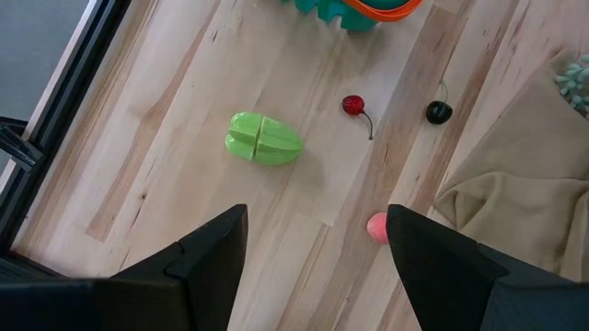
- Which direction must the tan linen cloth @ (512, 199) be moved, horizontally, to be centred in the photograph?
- left
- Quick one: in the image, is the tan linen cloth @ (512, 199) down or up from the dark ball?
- down
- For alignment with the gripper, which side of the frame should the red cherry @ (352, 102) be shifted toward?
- left
